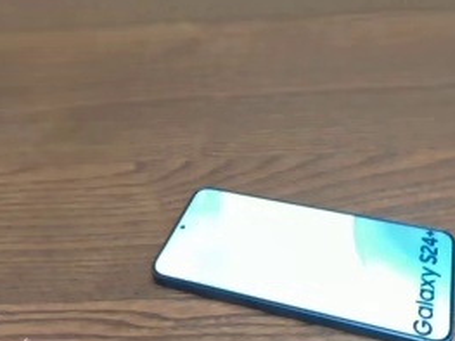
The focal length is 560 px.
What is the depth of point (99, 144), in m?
0.427
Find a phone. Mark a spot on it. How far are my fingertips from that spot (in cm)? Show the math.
Where the fingertips would meet: pixel (236, 293), depth ≈ 9.5 cm
Phone: pixel (338, 269), depth ≈ 29.9 cm
Ahead = object depth − fingertip depth = 29.9 − 9.5 = 20.4 cm
Right of the fingertips ≈ 5.2 cm
Down from the fingertips ≈ 5.9 cm
Total distance = √(ahead² + right² + down²) = √(20.4² + 5.2² + 5.9²) = 21.9 cm
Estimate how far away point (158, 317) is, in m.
0.290
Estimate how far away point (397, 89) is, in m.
0.472
